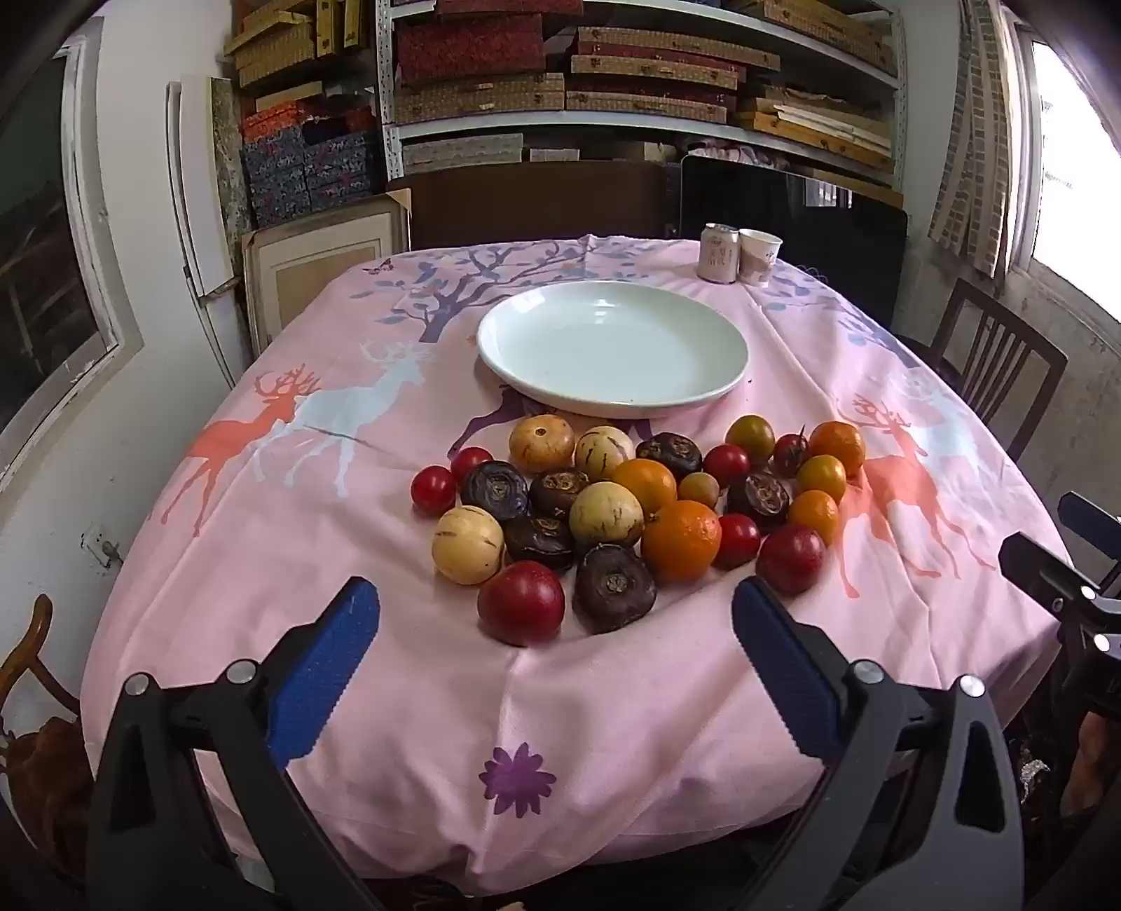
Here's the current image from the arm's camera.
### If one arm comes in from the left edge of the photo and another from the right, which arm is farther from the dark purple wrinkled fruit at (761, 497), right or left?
left

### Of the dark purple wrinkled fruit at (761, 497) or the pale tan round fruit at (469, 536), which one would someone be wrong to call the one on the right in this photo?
the pale tan round fruit

